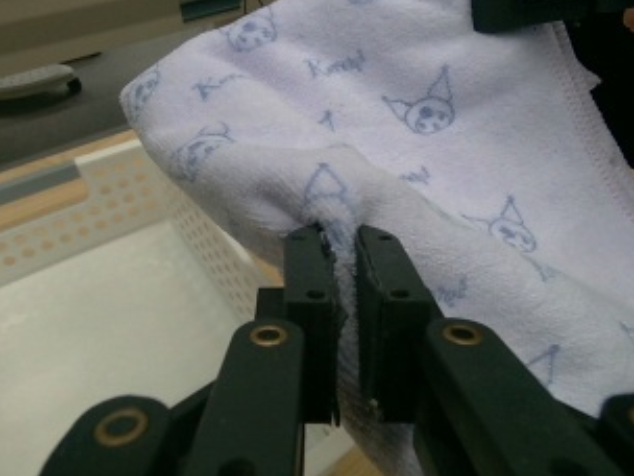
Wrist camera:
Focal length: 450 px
the point at [428, 454] observed depth:
3 inches
closer to camera (the point at [144, 403] vs the point at [115, 218]):
the point at [144, 403]
the point at [9, 188] distance from lens:
13 inches
range to the point at [28, 159]:
56 inches
